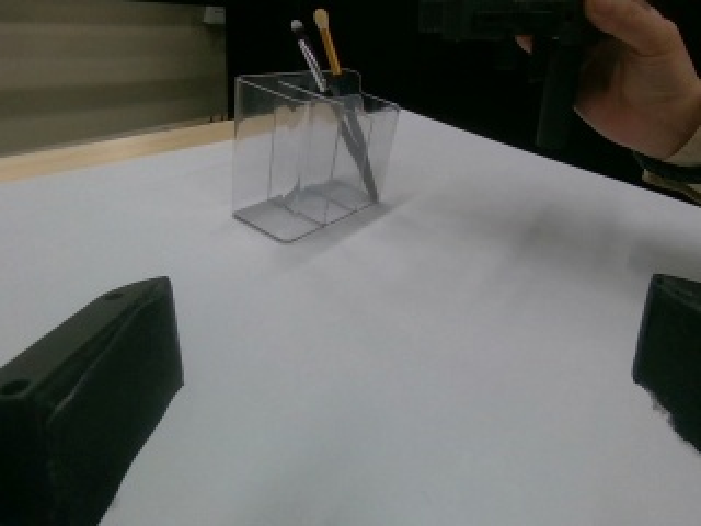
Question: Of the spot at 347,456 and the spot at 93,224, which one is farther from the camera?
A. the spot at 347,456
B. the spot at 93,224
Answer: B

Question: Of the spot at 42,290 and the organizer at 312,165, which one is farther from the camera?
A. the spot at 42,290
B. the organizer at 312,165
Answer: B

Question: Of the spot at 623,36 and the spot at 518,191, which one is farther from the camera?
A. the spot at 623,36
B. the spot at 518,191
Answer: B

Question: Of the spot at 327,257 and the spot at 618,246, which one is farther from the camera?
A. the spot at 327,257
B. the spot at 618,246
Answer: B

